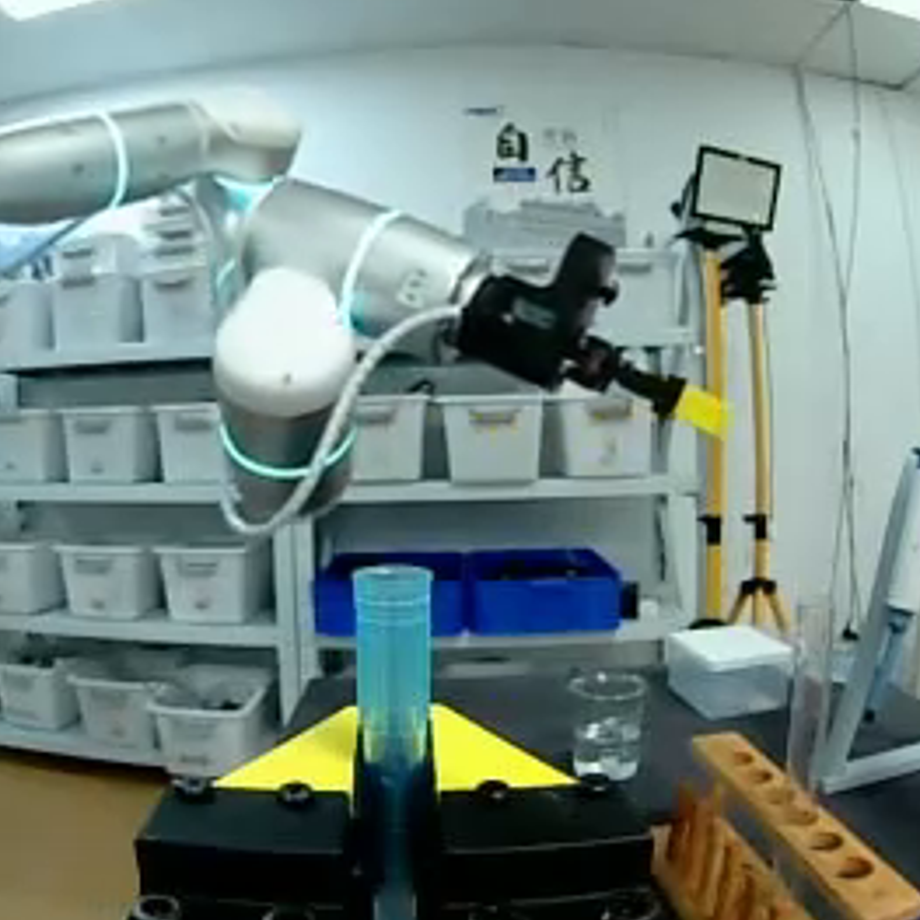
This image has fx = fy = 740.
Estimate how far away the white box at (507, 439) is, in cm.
199.2
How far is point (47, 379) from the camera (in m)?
2.564
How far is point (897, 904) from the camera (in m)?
0.218
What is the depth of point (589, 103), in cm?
257.5
